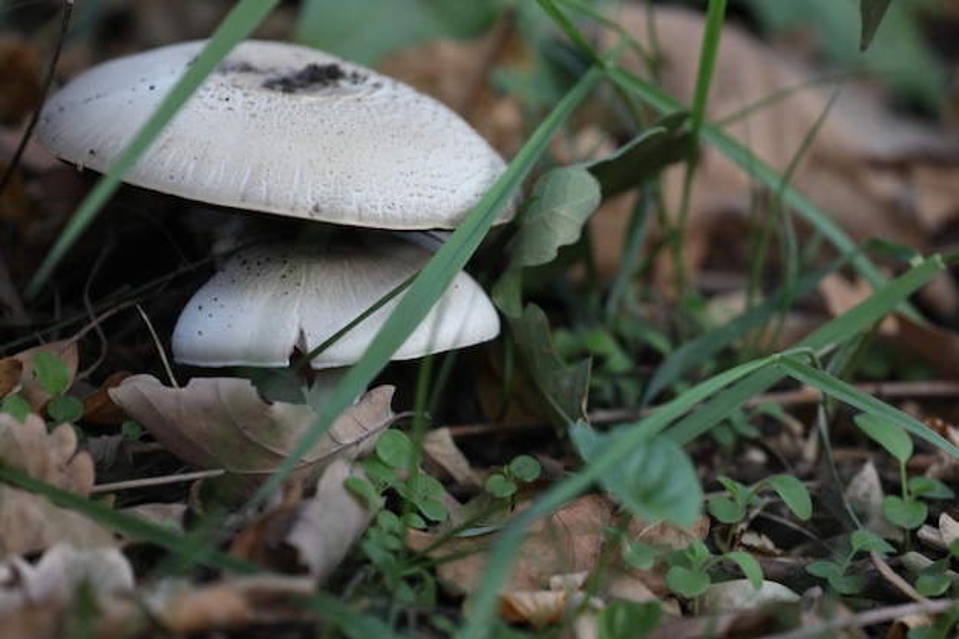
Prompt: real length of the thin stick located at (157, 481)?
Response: 2.5 cm

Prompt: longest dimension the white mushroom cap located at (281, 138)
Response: 9.1 cm

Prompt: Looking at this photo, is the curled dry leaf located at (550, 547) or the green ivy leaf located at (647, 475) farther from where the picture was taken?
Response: the curled dry leaf

